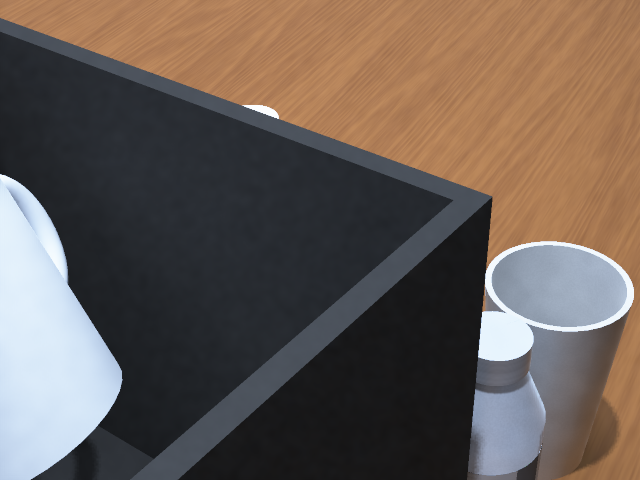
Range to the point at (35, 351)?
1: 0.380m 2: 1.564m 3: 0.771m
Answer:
1
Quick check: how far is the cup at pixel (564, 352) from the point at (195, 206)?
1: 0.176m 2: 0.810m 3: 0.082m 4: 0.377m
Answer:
1
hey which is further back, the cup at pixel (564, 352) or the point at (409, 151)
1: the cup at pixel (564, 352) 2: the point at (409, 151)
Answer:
2
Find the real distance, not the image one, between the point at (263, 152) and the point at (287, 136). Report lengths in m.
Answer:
0.014m
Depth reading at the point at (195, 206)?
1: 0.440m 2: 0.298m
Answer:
1
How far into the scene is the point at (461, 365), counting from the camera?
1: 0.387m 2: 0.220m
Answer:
1
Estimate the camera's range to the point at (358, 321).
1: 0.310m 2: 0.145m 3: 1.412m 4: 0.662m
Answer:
1
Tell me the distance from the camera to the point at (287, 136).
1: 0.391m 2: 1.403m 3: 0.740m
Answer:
1
